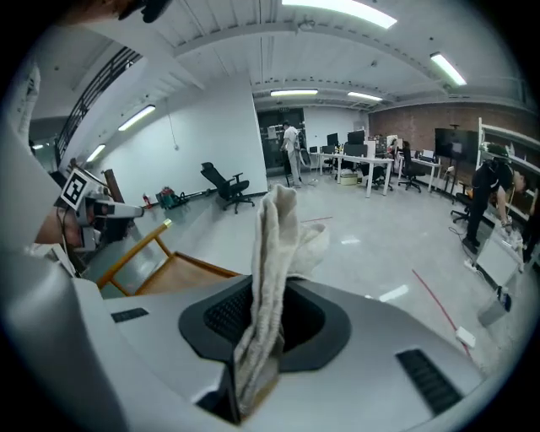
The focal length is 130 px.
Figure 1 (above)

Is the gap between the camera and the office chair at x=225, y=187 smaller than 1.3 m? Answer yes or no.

No

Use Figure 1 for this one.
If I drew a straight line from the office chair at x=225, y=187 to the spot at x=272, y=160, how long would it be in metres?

3.50

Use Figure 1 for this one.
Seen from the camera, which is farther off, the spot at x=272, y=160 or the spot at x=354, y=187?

spot at x=272, y=160

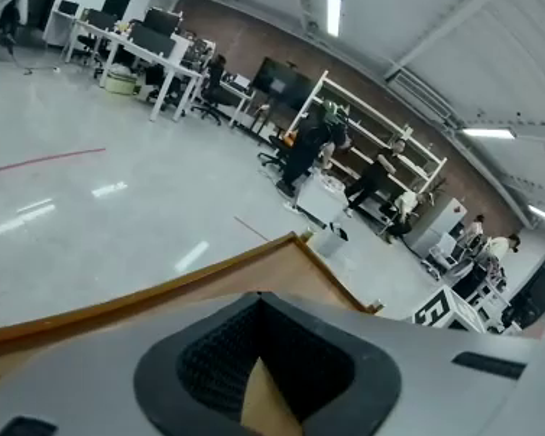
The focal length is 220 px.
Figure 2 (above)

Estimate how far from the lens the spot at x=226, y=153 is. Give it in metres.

2.83

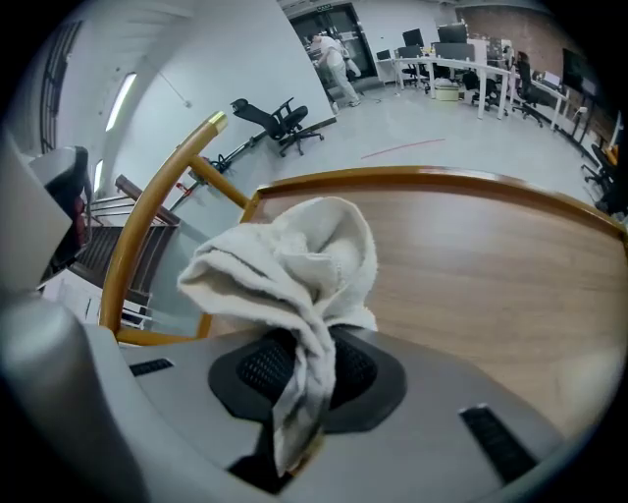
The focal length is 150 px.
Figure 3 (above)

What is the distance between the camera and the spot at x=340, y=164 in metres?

1.30

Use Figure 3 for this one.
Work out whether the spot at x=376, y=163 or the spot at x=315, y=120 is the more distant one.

spot at x=315, y=120

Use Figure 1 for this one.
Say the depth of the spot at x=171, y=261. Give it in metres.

0.42

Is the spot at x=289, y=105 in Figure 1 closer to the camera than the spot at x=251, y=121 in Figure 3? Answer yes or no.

No

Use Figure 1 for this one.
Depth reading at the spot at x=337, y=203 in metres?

2.09

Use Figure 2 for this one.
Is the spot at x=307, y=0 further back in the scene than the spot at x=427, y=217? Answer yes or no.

No

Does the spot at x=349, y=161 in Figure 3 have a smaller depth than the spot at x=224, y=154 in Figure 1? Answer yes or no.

Yes

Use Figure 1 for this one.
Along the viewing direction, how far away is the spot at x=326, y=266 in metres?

1.04

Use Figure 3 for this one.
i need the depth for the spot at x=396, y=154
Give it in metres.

1.08

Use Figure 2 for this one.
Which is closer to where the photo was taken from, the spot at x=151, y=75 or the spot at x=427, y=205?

spot at x=151, y=75

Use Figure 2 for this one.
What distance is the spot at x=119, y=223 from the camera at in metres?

1.03

